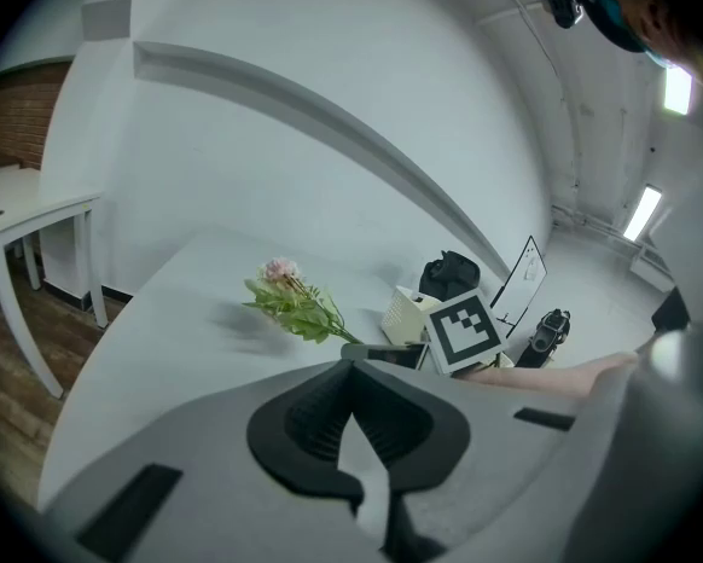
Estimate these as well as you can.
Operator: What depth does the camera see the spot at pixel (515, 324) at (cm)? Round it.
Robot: 207 centimeters.
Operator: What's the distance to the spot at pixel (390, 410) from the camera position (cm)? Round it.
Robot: 7 centimeters.
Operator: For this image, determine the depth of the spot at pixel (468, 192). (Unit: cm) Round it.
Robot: 121 centimeters.
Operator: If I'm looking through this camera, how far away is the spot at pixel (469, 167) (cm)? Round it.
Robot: 110 centimeters.
